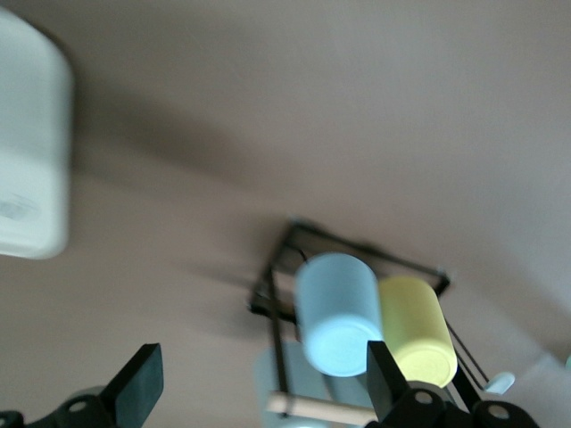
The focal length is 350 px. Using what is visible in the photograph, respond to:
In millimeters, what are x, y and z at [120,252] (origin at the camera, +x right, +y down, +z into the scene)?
(-181, 38, 373)

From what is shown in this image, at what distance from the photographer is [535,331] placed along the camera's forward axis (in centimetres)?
53.6

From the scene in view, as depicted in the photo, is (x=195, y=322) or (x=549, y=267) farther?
(x=549, y=267)

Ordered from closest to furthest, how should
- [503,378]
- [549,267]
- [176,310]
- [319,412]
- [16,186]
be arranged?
[319,412], [503,378], [16,186], [176,310], [549,267]

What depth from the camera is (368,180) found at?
14.50 inches

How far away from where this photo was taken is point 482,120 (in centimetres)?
35.1

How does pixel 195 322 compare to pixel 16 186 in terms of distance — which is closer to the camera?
pixel 16 186

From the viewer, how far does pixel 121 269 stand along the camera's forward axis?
1.260 feet

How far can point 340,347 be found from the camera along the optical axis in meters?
0.256

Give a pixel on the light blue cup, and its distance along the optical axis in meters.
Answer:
[336,312], 0.252 meters

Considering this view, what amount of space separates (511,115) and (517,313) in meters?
0.313

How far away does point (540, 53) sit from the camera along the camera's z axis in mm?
325

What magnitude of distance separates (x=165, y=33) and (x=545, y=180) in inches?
16.89

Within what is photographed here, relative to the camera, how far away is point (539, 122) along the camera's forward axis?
36.0cm

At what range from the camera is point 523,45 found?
1.049ft

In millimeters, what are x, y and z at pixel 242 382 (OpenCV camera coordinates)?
(-68, 241, 506)

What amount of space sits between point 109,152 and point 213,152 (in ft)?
0.313

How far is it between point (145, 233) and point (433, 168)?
0.315 m
